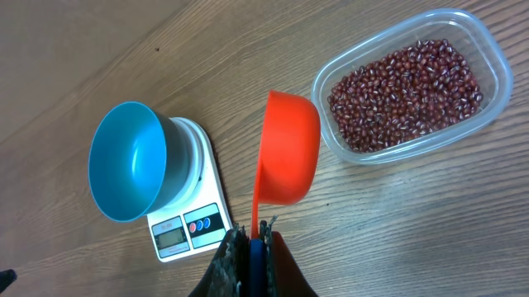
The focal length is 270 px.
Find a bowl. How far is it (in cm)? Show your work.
Location: (450, 24)
Endpoints: (383, 31), (437, 148)
Apparent size = sqrt((437 - 383)^2 + (148 - 31)^2) = 129 px
True size: about 12.2 cm
Distance from the camera = focal length * true size / apparent size = 270 * 12.2 / 129 = 25.5 cm
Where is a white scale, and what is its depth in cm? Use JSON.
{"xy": [190, 223], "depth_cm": 40.7}
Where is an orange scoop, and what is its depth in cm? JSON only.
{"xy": [287, 161], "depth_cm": 11.0}
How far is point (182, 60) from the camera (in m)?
0.484
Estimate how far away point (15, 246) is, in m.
0.686
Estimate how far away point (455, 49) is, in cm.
25.8
